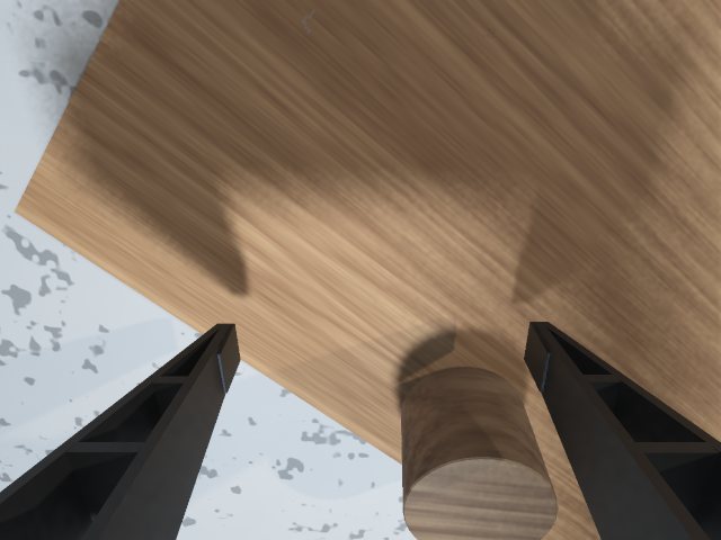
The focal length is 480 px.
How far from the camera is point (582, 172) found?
13.1cm

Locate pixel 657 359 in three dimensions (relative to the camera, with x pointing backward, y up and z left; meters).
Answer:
(-0.156, -0.029, -0.097)

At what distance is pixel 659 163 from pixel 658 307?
46mm

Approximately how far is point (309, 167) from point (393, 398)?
8.7 cm

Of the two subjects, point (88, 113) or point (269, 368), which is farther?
point (269, 368)

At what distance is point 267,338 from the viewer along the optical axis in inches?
6.37

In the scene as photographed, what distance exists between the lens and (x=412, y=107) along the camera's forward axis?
12.6cm

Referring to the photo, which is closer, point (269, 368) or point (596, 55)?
point (596, 55)

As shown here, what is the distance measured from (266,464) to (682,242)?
0.16 meters

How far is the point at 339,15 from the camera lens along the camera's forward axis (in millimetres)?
118

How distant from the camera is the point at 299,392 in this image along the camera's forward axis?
171 mm

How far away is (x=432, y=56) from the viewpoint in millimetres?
121

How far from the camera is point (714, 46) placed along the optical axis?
116mm

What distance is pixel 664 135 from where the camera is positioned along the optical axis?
12.6cm

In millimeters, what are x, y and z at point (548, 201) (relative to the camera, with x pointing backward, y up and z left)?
(-135, 19, -53)

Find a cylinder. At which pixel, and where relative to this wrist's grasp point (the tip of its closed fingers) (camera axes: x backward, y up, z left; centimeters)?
(472, 460), offset (0.8, -3.1, -2.4)

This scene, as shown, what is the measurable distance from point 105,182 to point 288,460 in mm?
121

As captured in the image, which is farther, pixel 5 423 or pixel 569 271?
pixel 5 423
